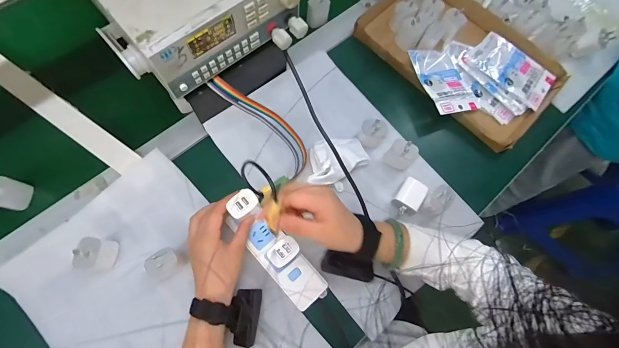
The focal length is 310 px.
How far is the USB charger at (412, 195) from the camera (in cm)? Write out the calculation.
Opposite edges: (419, 181), (398, 214)
Real size: about 6.4 cm
Apparent size = sqrt((419 - 398)^2 + (214 - 181)^2) = 39 px
Distance = focal length * real size / apparent size = 310 * 6.4 / 39 = 50.9 cm
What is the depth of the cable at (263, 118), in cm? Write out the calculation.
Opposite edges: (215, 76), (301, 172)
Real size: about 20.0 cm
Apparent size = sqrt((301 - 215)^2 + (172 - 76)^2) = 129 px
Distance = focal length * real size / apparent size = 310 * 20.0 / 129 = 48.1 cm
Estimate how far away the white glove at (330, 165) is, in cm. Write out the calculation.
Opposite edges: (309, 159), (369, 159)
Real size: about 9.8 cm
Apparent size = 369 - 309 = 60 px
Distance = focal length * real size / apparent size = 310 * 9.8 / 60 = 50.6 cm
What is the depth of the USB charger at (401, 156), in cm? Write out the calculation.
Opposite edges: (411, 141), (391, 167)
Real size: about 5.3 cm
Apparent size = sqrt((411 - 391)^2 + (167 - 141)^2) = 33 px
Distance = focal length * real size / apparent size = 310 * 5.3 / 33 = 49.8 cm
